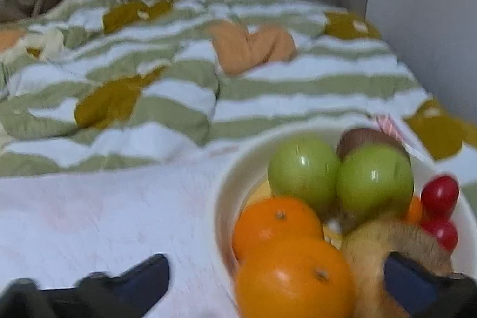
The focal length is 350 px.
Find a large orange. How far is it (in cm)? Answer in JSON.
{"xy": [294, 289], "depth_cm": 14.3}
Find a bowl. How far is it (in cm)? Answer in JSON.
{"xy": [245, 174], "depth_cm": 26.2}
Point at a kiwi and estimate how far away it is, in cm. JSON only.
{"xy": [377, 314], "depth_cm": 16.7}
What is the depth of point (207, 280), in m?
0.225
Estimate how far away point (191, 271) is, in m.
0.228
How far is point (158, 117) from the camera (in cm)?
54.0
